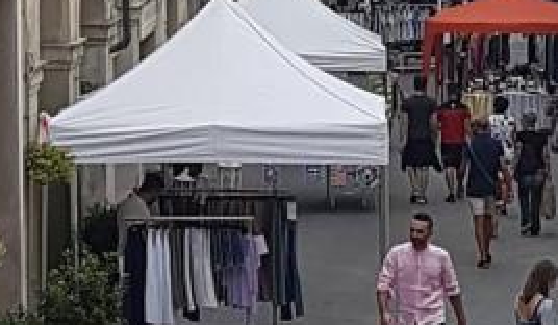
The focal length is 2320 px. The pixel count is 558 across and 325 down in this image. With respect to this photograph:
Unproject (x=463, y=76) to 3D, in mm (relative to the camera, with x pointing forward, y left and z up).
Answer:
(40080, -3189, 1494)

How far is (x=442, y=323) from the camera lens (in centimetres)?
1513

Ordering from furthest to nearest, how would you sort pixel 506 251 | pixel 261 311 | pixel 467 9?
pixel 467 9 → pixel 506 251 → pixel 261 311

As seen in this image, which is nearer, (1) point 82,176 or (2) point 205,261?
(2) point 205,261

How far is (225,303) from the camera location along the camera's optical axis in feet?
56.1

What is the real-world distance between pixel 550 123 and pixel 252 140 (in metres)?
19.0

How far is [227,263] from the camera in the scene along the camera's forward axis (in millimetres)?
17156

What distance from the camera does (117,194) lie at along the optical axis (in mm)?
24663

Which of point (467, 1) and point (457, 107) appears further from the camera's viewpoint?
point (467, 1)

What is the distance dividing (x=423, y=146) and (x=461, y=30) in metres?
3.98

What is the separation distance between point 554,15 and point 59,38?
13414mm

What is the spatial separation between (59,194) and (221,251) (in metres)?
3.11

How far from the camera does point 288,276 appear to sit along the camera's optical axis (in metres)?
17.5

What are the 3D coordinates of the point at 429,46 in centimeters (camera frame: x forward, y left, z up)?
(3324, -217, 166)

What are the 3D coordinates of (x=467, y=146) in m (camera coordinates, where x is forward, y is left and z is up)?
(26.29, -2.14, 0.18)

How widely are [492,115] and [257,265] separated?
41.8 feet

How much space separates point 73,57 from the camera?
1990 centimetres

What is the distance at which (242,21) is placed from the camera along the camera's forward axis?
18.0 m

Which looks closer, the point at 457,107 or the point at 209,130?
the point at 209,130

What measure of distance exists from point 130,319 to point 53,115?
2.58m

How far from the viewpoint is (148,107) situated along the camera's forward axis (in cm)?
1691

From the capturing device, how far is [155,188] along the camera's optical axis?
61.7 ft

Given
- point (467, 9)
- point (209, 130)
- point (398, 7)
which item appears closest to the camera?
point (209, 130)
